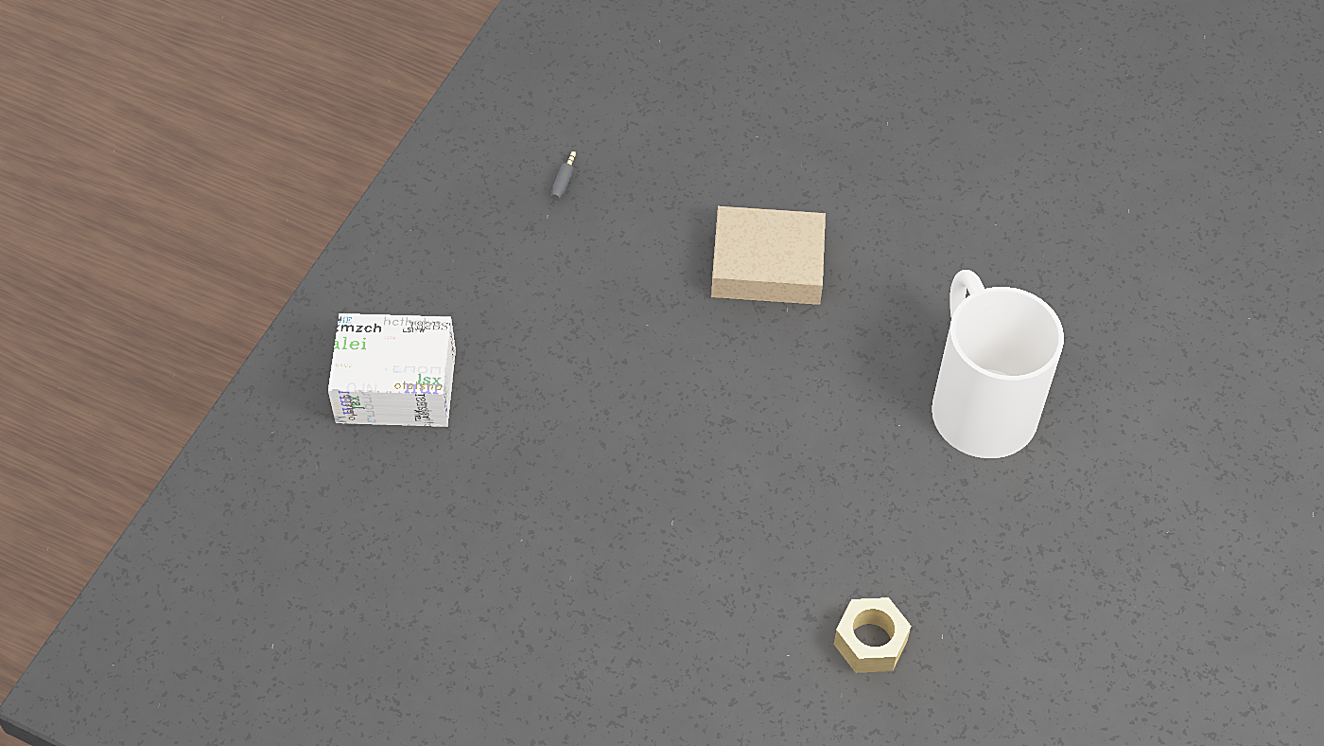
the mug at pixel 1001,347 observed depth (m): 1.28
the point at 972,406 depth (m): 1.23
depth of the plug at pixel 563,178 (m): 1.38
the box at pixel 392,369 camera depth (m): 1.25
real distance the nut at pixel 878,616 to the point at 548,737 (m): 0.21
the nut at pixel 878,616 depth value (m): 1.19
camera depth of the point at 974,564 (m): 1.23
